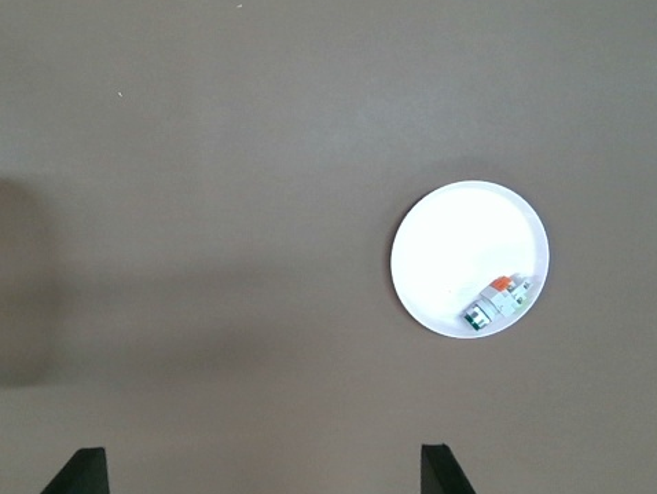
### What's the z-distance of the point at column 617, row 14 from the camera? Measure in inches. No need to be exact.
Maybe 24 inches.

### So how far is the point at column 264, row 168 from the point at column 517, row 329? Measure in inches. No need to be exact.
It comes to 14 inches.

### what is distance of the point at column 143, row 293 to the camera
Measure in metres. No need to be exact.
Maybe 0.62 metres.

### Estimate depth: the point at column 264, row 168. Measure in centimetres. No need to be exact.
62 centimetres, roughly.

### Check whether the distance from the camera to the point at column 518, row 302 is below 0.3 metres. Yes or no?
no

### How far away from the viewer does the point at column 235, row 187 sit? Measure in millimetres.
I'd estimate 617 millimetres.

